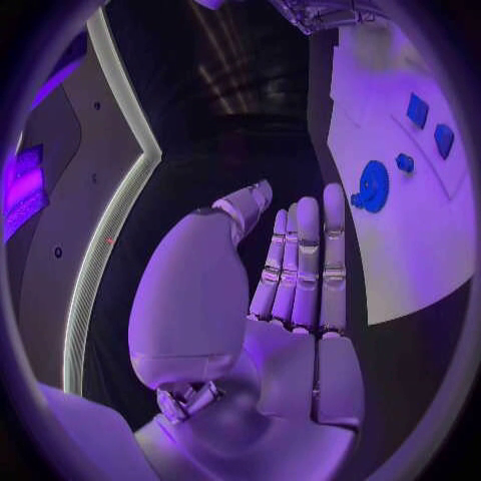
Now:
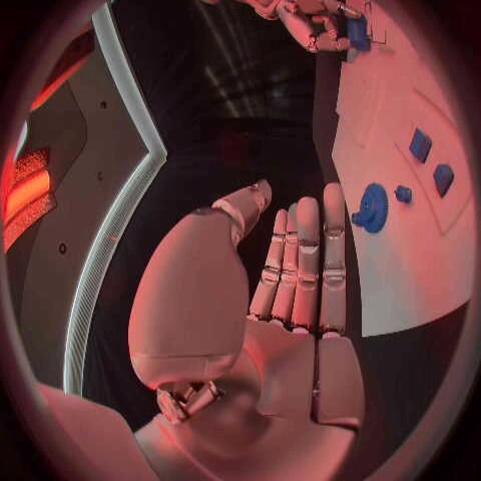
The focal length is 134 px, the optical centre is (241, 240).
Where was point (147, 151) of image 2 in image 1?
[142, 151]
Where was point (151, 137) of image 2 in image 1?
[146, 137]
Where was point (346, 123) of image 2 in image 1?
[340, 106]
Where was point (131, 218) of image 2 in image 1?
[127, 220]
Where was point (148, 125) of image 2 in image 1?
[143, 126]
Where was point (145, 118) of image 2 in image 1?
[140, 119]
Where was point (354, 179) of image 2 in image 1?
[351, 161]
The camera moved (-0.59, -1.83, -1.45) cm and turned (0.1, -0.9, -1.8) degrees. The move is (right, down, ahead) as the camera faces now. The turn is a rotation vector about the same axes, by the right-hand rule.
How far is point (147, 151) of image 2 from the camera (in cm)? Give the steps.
Match in image 1: (142, 151)
Lens distortion: too large to triangulate
Estimated depth ≈ 121.0 cm
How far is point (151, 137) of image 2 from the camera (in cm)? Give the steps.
Match in image 1: (146, 137)
Lens distortion: too large to triangulate
Estimated depth ≈ 120.1 cm
